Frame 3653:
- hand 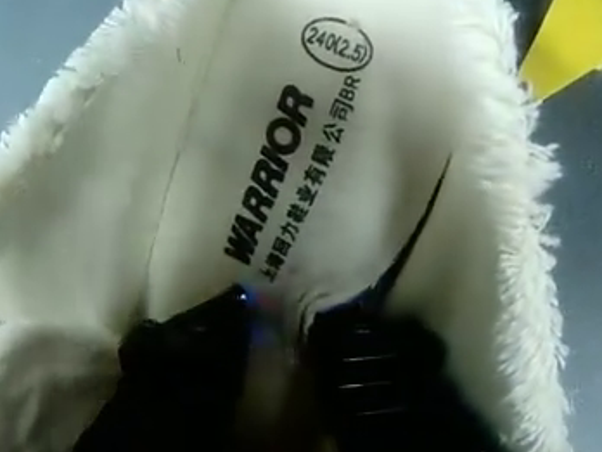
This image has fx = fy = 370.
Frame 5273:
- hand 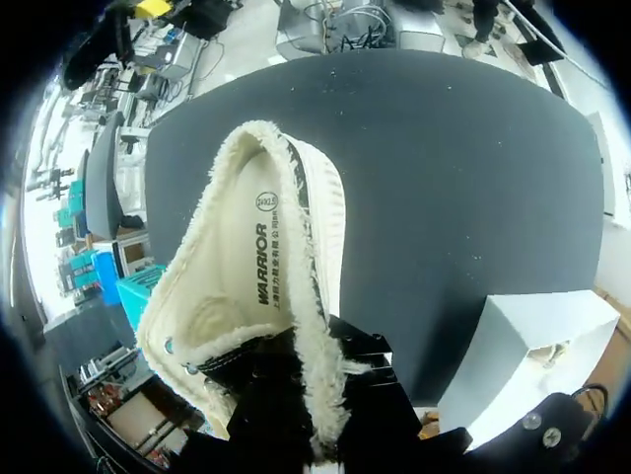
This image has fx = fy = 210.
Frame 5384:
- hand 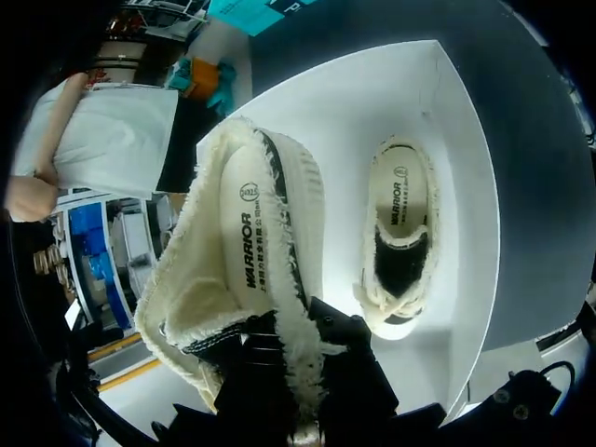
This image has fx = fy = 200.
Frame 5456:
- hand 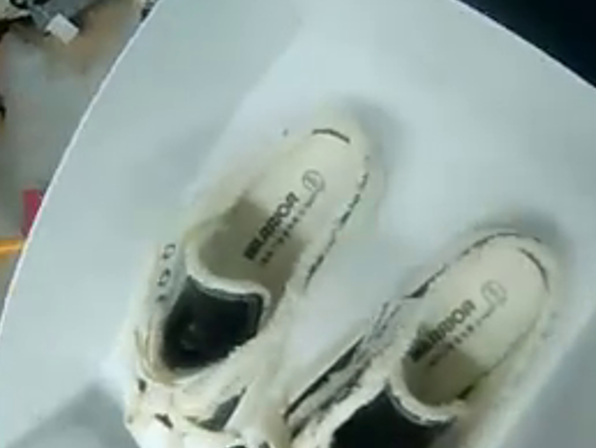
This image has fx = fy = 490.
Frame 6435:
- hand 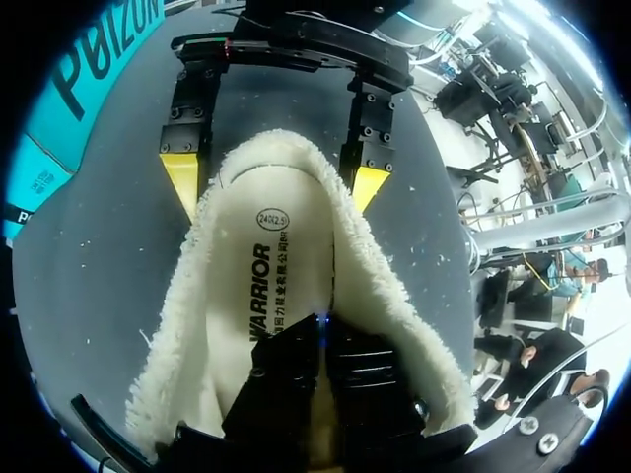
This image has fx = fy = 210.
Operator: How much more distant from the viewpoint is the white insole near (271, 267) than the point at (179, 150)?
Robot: 3.7 centimetres.
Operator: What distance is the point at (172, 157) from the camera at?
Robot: 6.5 centimetres.
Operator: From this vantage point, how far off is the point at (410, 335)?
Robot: 6.5 centimetres.
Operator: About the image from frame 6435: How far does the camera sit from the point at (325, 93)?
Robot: 15.8 centimetres.
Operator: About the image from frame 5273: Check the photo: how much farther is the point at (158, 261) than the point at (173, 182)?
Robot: 8.1 centimetres.
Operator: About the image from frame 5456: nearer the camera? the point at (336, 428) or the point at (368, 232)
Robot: The point at (336, 428).
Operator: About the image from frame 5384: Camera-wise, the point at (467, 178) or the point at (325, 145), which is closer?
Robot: The point at (467, 178).
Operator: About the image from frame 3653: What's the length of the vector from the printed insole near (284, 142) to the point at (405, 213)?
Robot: 3.5 centimetres.
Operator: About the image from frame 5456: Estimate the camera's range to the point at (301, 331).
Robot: 33.1 centimetres.
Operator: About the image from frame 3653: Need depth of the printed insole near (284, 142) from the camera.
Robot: 8.9 centimetres.
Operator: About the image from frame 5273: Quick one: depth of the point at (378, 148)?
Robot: 24.8 centimetres.
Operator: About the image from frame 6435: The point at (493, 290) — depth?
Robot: 76.5 centimetres.
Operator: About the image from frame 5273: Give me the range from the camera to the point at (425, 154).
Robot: 23.3 centimetres.
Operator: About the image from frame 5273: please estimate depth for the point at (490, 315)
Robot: 22.7 centimetres.
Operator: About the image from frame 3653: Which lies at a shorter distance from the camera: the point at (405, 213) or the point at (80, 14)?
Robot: The point at (405, 213).
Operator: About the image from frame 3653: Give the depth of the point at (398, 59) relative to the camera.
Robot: 7.7 centimetres.
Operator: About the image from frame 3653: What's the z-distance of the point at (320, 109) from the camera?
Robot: 8.5 centimetres.
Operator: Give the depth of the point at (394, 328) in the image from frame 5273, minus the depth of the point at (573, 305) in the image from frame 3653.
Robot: 21.5 centimetres.
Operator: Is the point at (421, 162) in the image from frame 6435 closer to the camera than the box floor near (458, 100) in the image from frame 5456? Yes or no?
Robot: Yes.
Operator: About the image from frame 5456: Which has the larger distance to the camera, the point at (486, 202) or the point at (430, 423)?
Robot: The point at (486, 202).
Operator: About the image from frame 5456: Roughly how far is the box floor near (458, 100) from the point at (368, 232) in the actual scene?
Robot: 10.5 centimetres.
